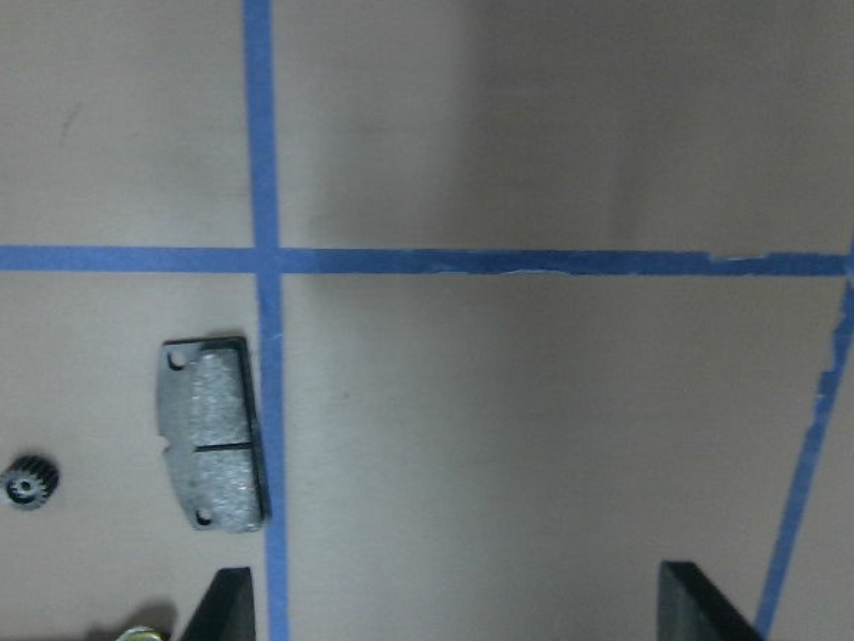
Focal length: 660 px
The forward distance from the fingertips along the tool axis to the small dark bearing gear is 12 centimetres.
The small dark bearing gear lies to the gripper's left.
